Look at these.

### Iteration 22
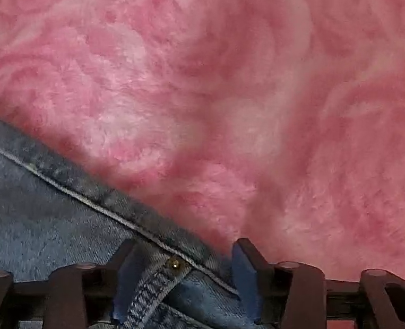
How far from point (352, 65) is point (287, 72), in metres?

0.037 meters

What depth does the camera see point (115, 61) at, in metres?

0.203 meters


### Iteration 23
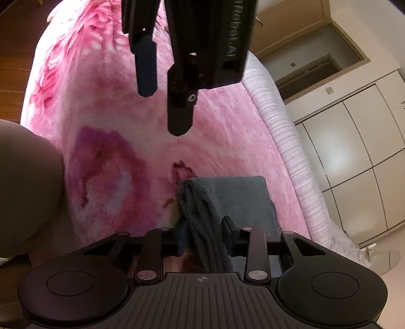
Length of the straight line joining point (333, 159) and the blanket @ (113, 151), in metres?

2.141 meters

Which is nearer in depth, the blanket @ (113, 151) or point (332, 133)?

The blanket @ (113, 151)

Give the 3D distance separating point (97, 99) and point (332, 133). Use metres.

2.184 meters

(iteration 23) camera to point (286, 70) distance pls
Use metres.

2.367 meters

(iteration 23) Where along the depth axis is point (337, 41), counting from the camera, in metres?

1.781 meters

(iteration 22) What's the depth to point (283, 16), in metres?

0.211 meters

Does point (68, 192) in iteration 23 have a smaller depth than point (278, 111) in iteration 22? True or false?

True

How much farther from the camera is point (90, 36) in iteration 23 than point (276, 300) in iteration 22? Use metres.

0.059 meters

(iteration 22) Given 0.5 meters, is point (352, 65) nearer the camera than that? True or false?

True

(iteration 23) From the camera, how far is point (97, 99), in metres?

0.147 meters

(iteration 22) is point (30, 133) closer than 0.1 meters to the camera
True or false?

False

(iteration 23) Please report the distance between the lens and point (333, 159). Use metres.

1.689 meters

